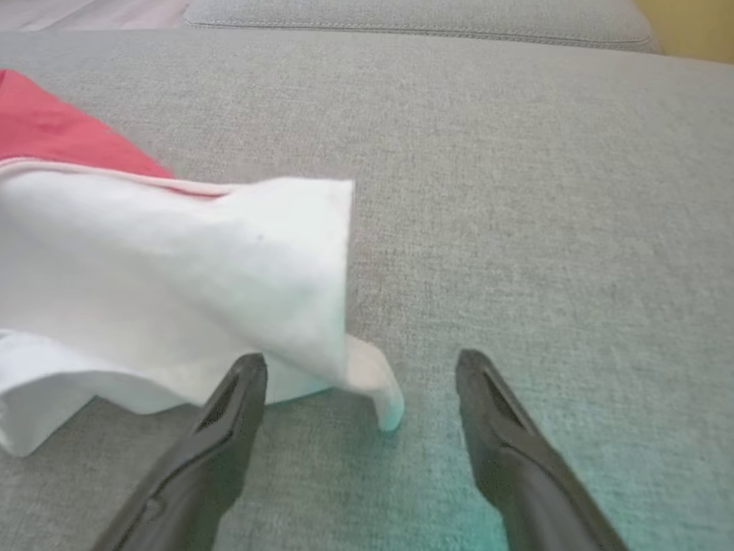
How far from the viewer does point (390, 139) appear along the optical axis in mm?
211

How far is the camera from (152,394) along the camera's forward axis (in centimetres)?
10.8

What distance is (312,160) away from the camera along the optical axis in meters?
0.197

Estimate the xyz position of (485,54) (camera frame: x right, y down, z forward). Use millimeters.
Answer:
(74, -137, 311)

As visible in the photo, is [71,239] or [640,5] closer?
[71,239]

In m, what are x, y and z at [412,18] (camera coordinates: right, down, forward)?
(0.047, -0.265, 0.521)

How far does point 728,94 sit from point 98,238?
0.339 m

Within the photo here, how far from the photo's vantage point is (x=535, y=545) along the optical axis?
66 mm

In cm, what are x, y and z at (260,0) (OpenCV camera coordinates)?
(-11.7, -29.8, 54.3)

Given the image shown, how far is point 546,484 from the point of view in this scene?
0.071m

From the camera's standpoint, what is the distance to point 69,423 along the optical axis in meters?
0.116

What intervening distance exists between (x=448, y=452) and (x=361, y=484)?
0.023 m

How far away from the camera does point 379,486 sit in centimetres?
10.8

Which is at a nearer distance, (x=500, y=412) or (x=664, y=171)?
(x=500, y=412)

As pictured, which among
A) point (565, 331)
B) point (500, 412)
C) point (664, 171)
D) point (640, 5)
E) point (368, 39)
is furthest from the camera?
point (640, 5)

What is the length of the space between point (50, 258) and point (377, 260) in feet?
0.299

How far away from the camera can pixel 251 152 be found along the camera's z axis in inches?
7.87

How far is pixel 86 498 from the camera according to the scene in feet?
0.342

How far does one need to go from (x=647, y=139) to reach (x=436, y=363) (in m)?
0.170

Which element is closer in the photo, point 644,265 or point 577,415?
point 577,415

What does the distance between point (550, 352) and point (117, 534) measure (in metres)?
0.114

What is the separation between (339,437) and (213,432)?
44 mm

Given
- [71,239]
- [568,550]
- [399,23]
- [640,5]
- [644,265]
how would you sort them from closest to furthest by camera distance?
[568,550], [71,239], [644,265], [399,23], [640,5]
